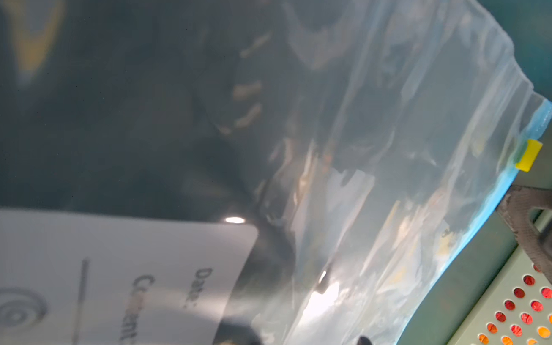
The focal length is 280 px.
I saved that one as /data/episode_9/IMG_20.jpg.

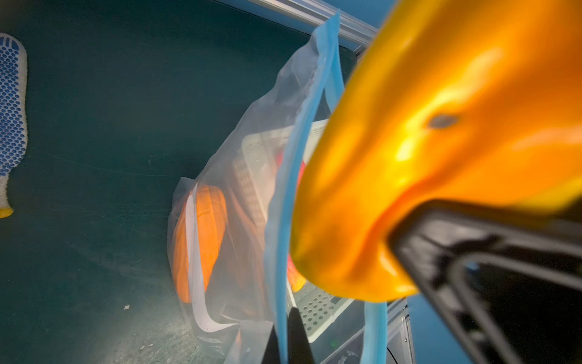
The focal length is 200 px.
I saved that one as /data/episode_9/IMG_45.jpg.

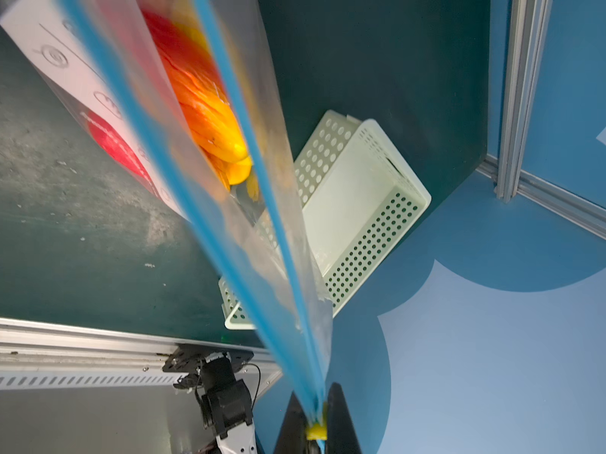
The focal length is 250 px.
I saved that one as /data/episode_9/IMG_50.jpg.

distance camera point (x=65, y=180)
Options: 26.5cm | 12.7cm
26.5cm
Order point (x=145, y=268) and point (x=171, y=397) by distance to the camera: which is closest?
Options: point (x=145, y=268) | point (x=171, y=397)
point (x=145, y=268)
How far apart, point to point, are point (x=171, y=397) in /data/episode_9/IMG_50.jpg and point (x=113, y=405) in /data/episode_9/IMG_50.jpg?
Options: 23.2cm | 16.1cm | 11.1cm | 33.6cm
11.1cm
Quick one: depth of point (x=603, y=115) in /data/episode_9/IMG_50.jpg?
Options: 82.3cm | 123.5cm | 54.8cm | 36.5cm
36.5cm
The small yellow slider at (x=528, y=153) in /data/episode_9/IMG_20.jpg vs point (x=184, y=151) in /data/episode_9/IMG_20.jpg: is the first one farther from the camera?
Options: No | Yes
Yes
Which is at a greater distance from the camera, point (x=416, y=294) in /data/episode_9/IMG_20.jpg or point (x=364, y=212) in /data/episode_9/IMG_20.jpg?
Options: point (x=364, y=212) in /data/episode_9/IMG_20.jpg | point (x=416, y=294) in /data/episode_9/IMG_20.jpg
point (x=416, y=294) in /data/episode_9/IMG_20.jpg
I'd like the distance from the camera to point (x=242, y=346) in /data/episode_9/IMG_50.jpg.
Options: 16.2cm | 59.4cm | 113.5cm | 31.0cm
59.4cm
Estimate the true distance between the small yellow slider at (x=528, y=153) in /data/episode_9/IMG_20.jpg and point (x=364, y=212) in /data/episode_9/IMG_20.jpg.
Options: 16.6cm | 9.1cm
9.1cm
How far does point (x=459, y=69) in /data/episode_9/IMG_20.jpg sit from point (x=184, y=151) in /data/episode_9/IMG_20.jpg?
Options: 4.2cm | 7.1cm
7.1cm
